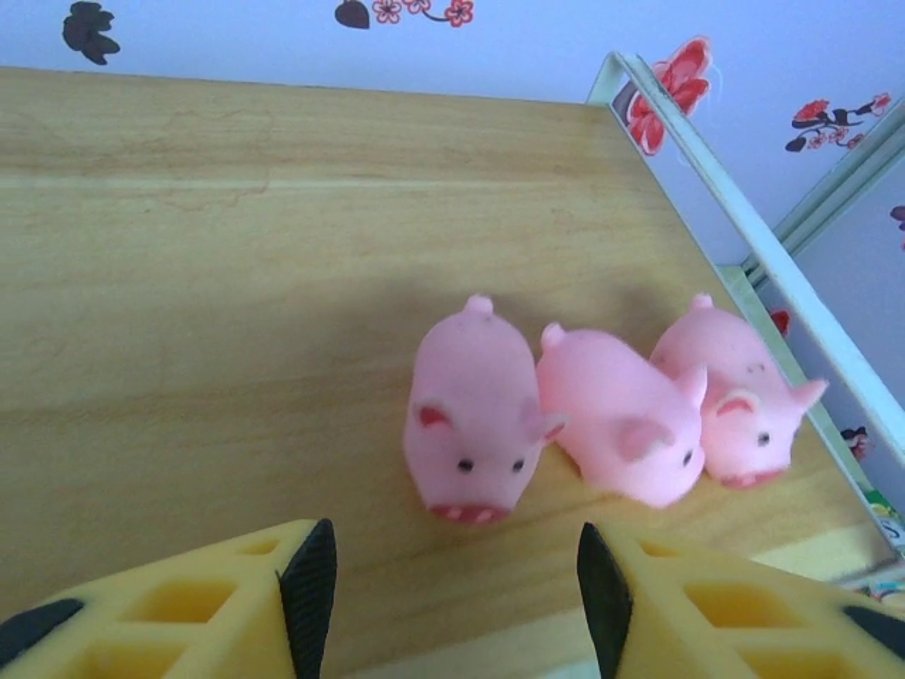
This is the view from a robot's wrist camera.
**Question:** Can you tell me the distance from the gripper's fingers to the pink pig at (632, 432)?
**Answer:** About 4.7 cm.

